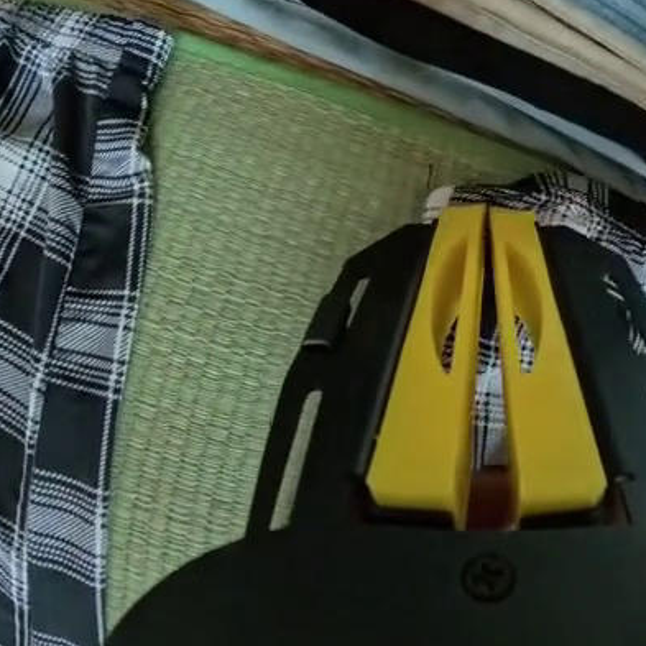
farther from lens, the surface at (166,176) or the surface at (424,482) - the surface at (166,176)
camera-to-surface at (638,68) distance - 161 mm
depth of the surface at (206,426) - 202 mm
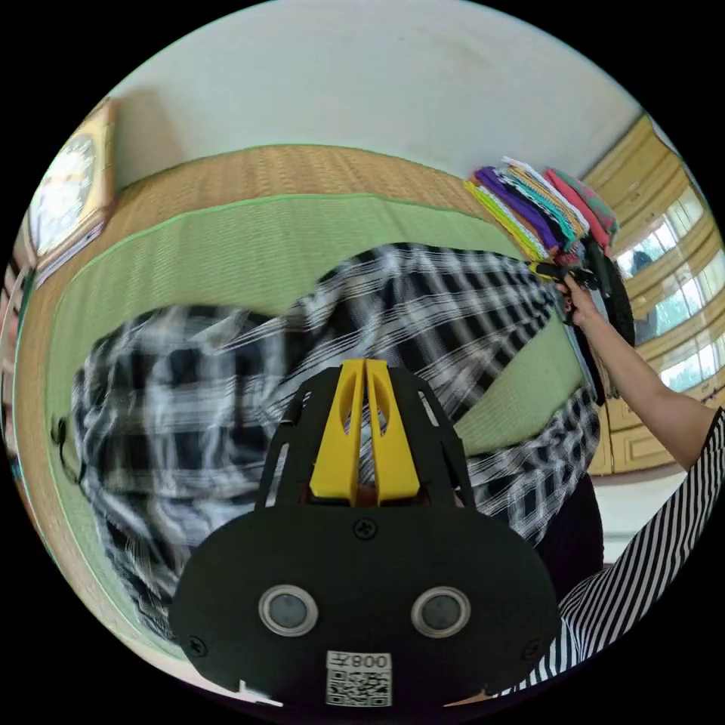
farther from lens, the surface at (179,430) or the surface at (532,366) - the surface at (532,366)
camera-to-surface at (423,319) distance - 255 mm
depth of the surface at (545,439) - 268 mm
